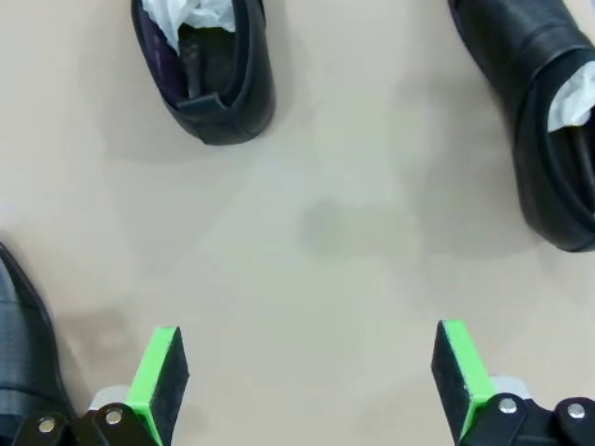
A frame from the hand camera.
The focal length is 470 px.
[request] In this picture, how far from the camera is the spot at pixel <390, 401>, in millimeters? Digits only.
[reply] 365
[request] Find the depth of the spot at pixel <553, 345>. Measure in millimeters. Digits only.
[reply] 345
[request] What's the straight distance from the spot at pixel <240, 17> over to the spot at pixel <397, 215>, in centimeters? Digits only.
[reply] 18.0
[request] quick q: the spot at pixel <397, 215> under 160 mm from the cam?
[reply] No
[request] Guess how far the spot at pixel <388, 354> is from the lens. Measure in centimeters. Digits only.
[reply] 35.9
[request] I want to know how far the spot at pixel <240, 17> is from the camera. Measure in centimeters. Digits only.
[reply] 26.0
